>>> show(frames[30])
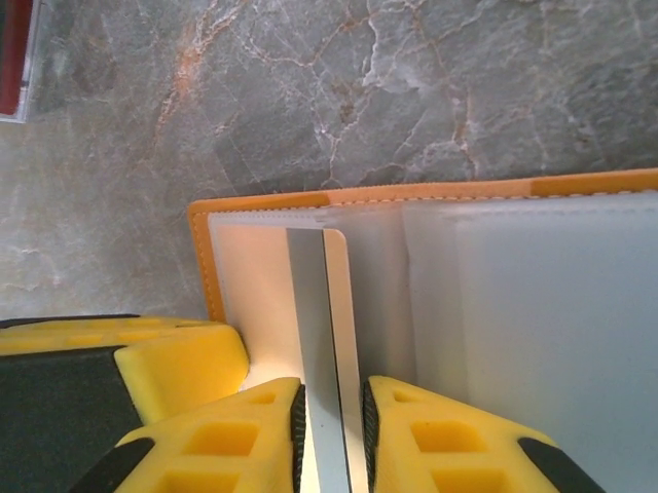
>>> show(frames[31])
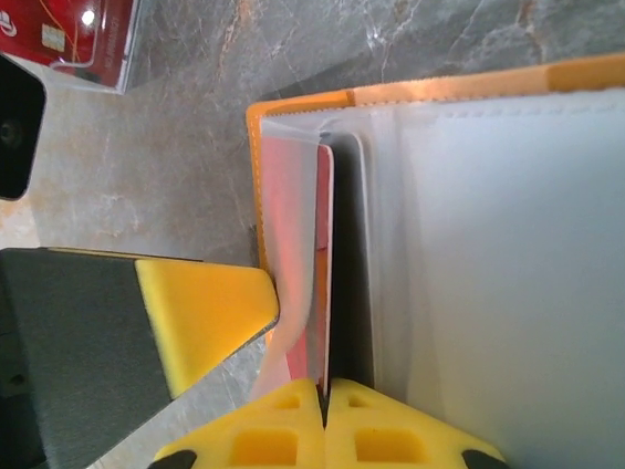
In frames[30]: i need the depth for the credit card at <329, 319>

3.6 inches.

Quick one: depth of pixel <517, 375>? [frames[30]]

2.9 inches.

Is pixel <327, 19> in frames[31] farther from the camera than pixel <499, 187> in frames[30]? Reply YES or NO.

YES.

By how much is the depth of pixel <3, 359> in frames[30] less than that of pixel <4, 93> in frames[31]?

2.4 inches.

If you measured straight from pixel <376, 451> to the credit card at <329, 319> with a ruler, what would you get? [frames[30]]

1.1 inches.

